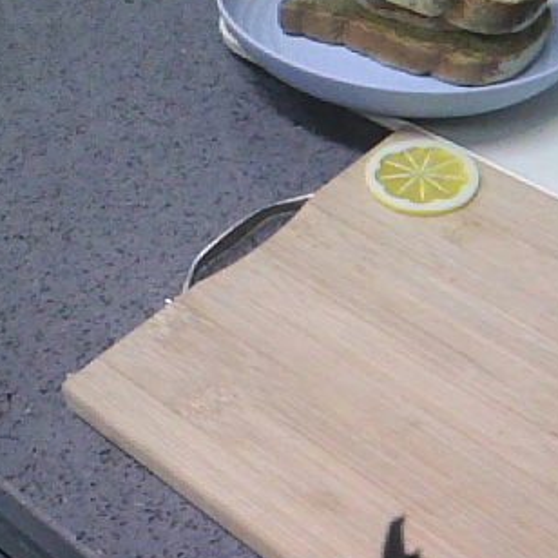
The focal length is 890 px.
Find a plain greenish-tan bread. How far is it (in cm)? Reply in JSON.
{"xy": [323, 11], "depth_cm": 51.7}
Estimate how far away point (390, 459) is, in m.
0.35
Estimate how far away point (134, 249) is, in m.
0.44
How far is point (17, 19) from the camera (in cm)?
56.4
